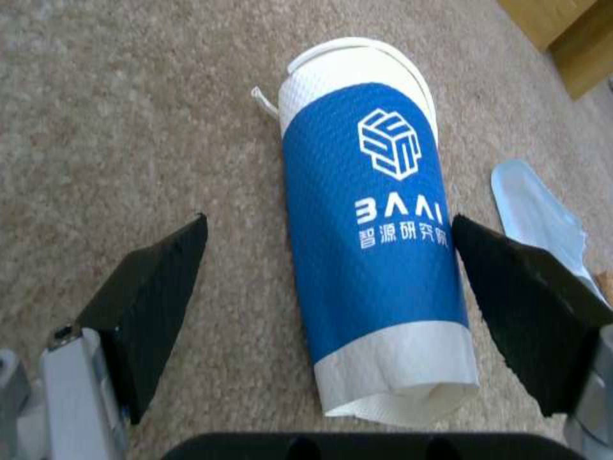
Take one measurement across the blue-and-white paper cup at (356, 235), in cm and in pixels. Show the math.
True size ≈ 6.8 cm
Endpoints: (292, 246), (448, 220)
Size in the image = √((448 - 292)² + (246 - 220)²) = 158 px
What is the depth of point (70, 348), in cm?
6.3
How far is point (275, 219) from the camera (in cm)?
16.0
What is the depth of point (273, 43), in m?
0.206
